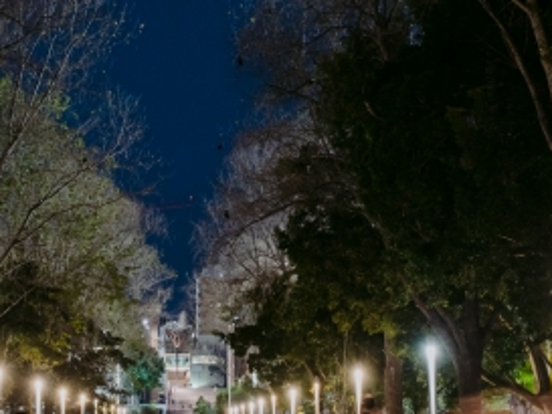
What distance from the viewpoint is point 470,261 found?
1382 inches

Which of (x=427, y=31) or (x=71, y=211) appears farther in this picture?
(x=71, y=211)

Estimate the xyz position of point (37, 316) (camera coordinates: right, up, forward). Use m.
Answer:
(-8.18, -3.74, 53.10)

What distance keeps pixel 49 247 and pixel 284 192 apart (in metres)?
12.8

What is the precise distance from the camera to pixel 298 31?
41.0 metres

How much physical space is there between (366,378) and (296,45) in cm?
2541

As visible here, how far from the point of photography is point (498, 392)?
72.8m

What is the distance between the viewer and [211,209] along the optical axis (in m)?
63.9

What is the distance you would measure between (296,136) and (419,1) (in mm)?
8450

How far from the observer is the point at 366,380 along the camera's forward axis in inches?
2509

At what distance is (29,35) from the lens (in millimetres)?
38382

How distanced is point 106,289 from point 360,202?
13.8 meters

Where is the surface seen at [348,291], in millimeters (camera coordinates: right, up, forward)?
(1928, -2262, 41689)

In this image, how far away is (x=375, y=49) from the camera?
3714 cm

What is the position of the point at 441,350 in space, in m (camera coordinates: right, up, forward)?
(6.30, -5.48, 59.89)

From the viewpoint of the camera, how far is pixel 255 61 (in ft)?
135

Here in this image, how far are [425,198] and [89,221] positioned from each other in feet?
54.1

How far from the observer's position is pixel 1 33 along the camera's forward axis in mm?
38650

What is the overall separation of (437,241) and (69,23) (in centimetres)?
1131
